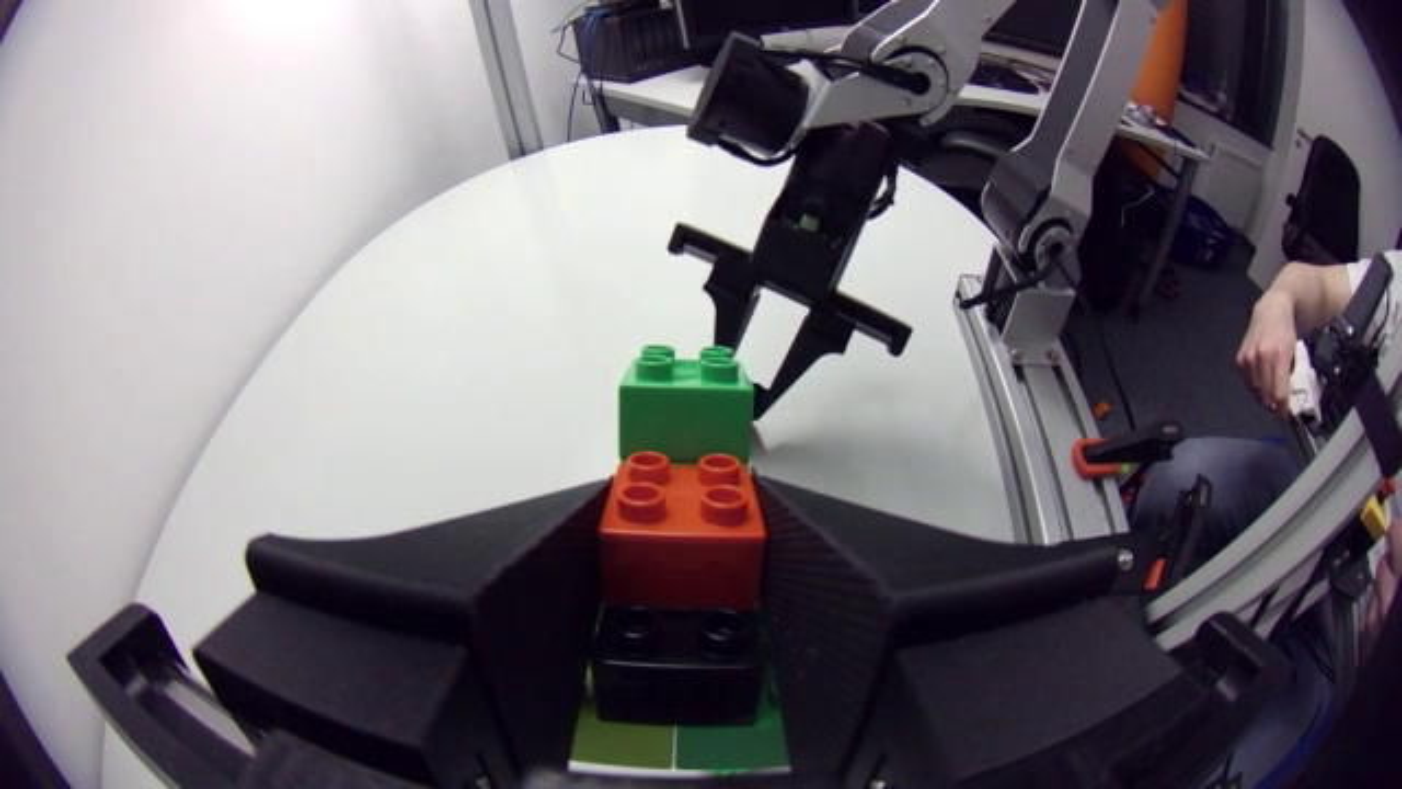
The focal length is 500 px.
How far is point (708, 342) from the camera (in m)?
0.44
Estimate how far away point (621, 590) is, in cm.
8.7
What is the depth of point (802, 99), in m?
0.24
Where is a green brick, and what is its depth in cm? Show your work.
Location: (684, 395)
Edges: (621, 404), (752, 404)
Apparent size = 752 - 621 = 131 px
Physical size ≈ 3.1 cm
Depth = focal length · physical size / apparent size = 500 · 3.1 / 131 = 11.8 cm
